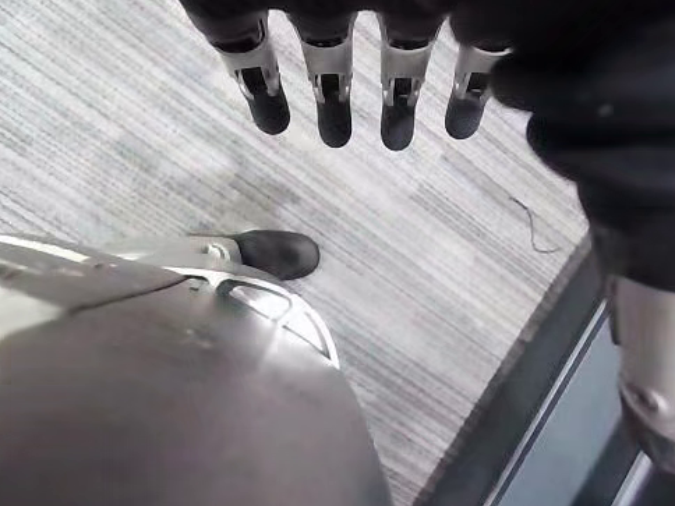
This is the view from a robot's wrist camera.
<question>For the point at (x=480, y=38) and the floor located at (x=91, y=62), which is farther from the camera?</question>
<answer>When the point at (x=480, y=38) and the floor located at (x=91, y=62) are compared by camera distance, the farther is the floor located at (x=91, y=62).</answer>
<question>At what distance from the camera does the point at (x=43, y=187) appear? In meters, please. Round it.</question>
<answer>From the lens, the point at (x=43, y=187) is about 0.53 m away.</answer>
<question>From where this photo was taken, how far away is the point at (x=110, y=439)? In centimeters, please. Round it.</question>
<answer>The distance between the lens and the point at (x=110, y=439) is 8 cm.</answer>
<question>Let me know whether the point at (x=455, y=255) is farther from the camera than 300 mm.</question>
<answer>yes</answer>
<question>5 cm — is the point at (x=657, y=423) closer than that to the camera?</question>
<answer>no</answer>
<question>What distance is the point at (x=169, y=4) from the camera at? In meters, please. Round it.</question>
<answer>The point at (x=169, y=4) is at a depth of 0.52 m.</answer>
